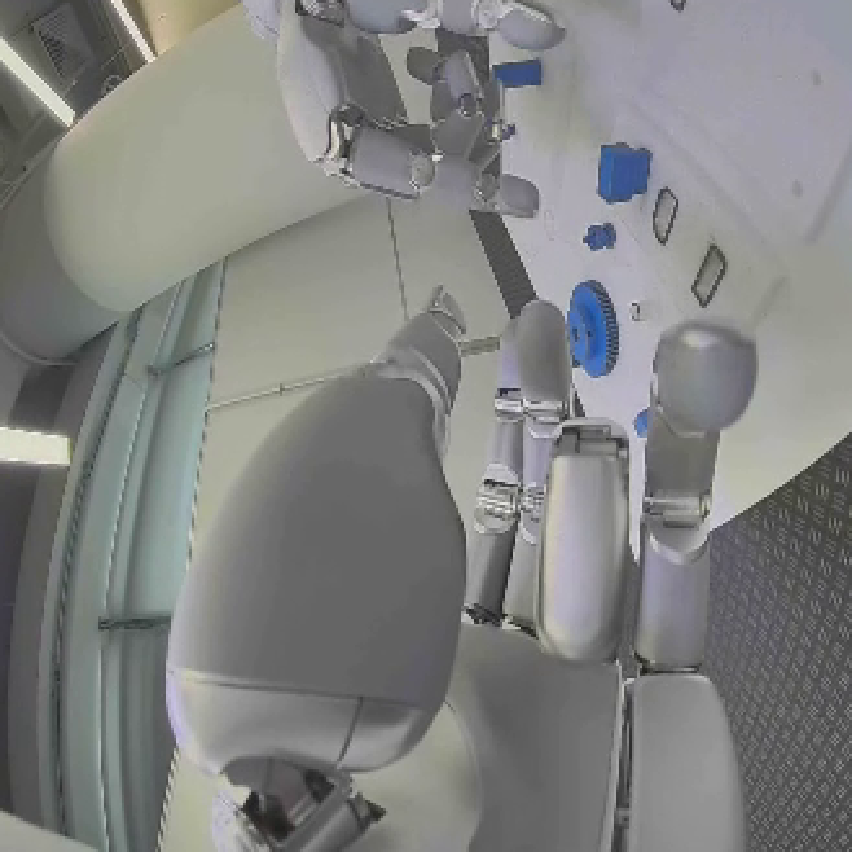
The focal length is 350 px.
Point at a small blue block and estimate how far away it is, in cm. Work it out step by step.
Position in the image: (622, 169)
Opposite edges: (625, 146), (625, 200)
Span in pixels = 200 - 146 = 54 px
True span ~ 2.2 cm
Depth = focal length * true span / span in pixels = 350 * 2.2 / 54 = 14.3 cm
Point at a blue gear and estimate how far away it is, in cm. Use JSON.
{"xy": [591, 314], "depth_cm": 21.7}
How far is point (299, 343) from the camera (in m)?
1.311
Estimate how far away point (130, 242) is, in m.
1.163
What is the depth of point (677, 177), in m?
0.123
